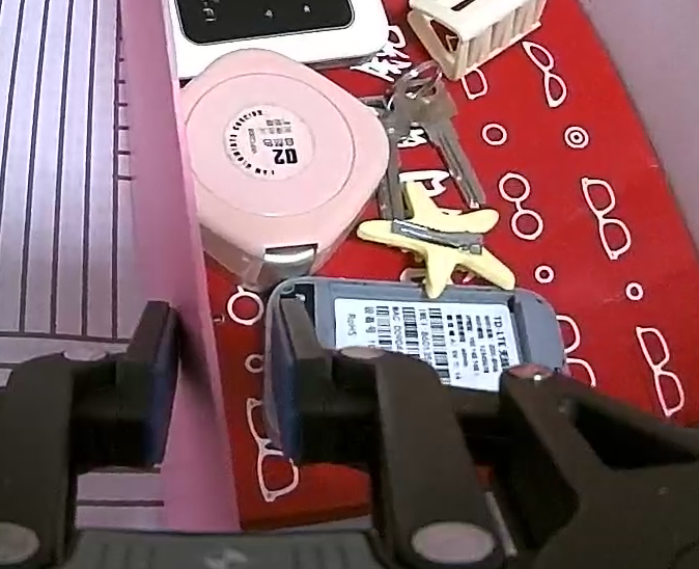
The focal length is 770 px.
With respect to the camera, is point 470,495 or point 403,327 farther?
point 403,327

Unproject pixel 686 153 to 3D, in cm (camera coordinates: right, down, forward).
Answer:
(13.4, -4.6, 28.2)

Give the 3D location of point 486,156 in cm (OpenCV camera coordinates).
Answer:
(5.4, -4.8, 29.7)

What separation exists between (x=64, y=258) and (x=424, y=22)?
16.8 cm

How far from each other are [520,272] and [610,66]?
0.358 feet

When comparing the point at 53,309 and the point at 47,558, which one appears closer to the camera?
the point at 47,558

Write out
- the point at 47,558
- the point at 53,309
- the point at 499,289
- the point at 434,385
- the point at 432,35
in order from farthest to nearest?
the point at 432,35, the point at 499,289, the point at 53,309, the point at 434,385, the point at 47,558

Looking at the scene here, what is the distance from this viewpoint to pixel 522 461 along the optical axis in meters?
0.087

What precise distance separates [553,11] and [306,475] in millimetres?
229

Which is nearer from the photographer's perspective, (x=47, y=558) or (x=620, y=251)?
(x=47, y=558)

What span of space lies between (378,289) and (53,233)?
0.112m

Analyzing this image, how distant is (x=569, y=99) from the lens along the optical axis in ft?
1.012

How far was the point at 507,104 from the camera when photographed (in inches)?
12.07

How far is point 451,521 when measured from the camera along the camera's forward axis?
69mm

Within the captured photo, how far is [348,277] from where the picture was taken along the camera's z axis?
0.859 ft

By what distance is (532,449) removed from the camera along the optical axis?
0.276 feet

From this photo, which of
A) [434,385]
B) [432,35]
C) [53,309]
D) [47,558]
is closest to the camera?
[47,558]

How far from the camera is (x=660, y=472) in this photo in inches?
2.85

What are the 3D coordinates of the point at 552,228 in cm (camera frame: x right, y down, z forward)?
(7.7, -1.9, 28.5)

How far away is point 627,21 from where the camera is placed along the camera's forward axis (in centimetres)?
30.2

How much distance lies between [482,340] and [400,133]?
0.089m

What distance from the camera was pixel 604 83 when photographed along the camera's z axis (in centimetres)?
31.3

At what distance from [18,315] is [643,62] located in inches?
10.28
